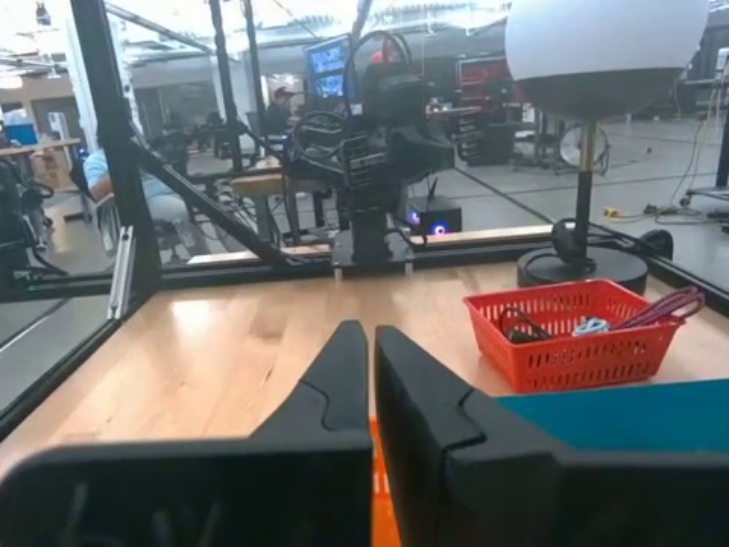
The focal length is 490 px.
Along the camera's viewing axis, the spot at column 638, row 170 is 189.6 in out.
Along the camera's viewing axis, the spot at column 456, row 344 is 20.8 in out.
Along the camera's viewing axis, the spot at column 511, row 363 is 16.4 in out.
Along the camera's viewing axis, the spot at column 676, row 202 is 158.4 in out.
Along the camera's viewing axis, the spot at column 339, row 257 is 30.2 in out.
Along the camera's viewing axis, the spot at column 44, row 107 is 165.3 in out.
